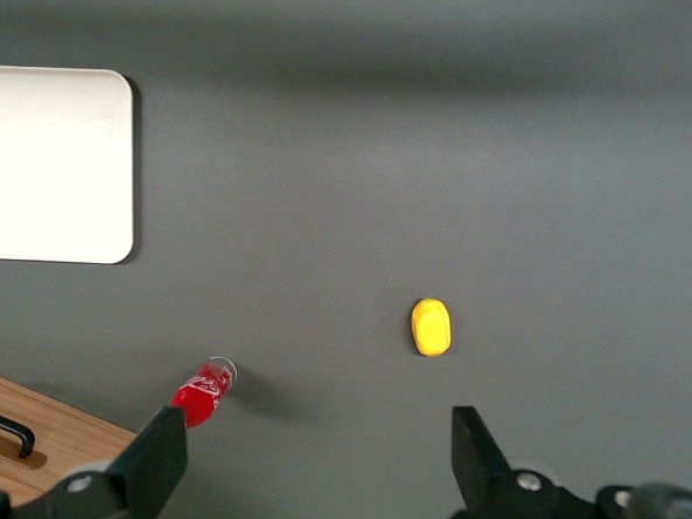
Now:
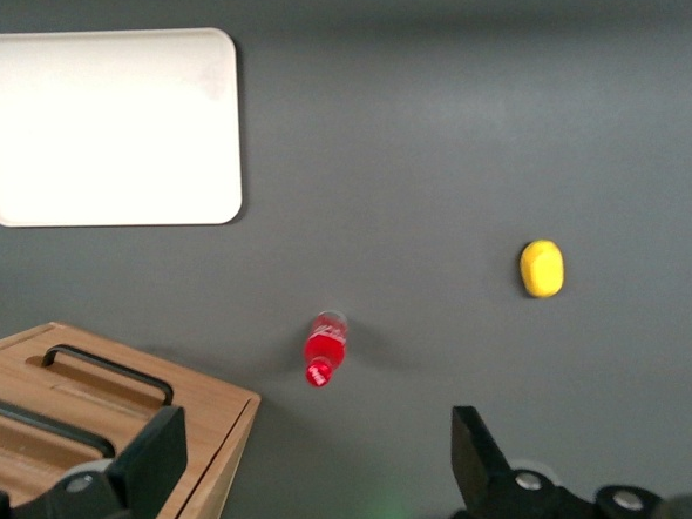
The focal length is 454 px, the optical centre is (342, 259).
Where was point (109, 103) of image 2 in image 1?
[4, 136]
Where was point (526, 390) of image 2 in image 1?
[415, 447]
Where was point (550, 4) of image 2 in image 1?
[447, 65]
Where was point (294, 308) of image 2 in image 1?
[184, 352]
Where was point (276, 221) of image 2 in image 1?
[168, 264]
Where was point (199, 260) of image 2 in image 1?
[90, 298]
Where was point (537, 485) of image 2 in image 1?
on the gripper
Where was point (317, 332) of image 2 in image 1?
[187, 383]
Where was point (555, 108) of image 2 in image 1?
[450, 167]
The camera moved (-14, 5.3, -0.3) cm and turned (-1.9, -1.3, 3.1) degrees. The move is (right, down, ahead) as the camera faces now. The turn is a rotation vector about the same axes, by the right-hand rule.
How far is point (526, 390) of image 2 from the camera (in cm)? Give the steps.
Same point in image 1: (415, 447)
Lens distortion: small
Corrected for the turn = (415, 447) rotated by (1.9, 1.3, -3.1) degrees = (434, 426)
Shift in x = 434 − 526 = -92 px
Pixels from centre = 434 − 342 = 92 px
Depth = (focal length × move right − pixels from centre × move ahead) / shift = (454 × (-14) − 92 × (-0.3)) / (-92) = (-6356 − (-27.6)) / (-92) = -6328.4 / (-92) = 68.8 cm
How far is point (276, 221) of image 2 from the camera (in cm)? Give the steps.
Same point in image 1: (168, 264)
Lens distortion: small
Corrected for the turn = (168, 264) rotated by (1.9, 1.3, -3.1) degrees = (180, 258)
Shift in x = 180 − 276 = -96 px
Pixels from centre = 180 − 342 = -162 px
Depth = (focal length × move right − pixels from centre × move ahead) / shift = (454 × (-14) − (-162) × (-0.3)) / (-96) = (-6356 − 48.6) / (-96) = -6404.6 / (-96) = 66.7 cm
